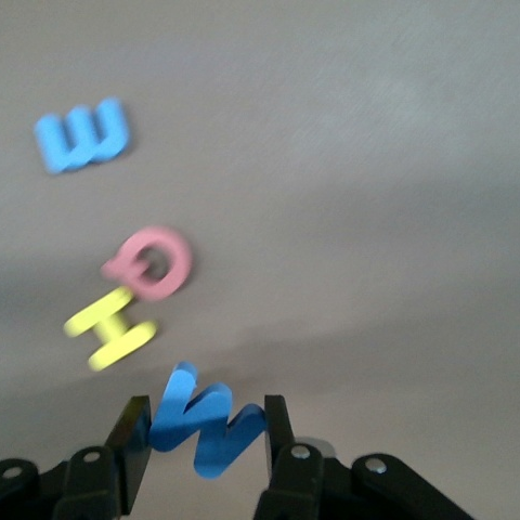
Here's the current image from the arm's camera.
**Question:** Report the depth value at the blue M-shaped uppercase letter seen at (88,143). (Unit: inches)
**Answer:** 7 in, roughly.

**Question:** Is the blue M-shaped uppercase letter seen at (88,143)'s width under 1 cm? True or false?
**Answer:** false

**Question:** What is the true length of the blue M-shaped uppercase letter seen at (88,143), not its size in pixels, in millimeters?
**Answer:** About 39 mm, I think.

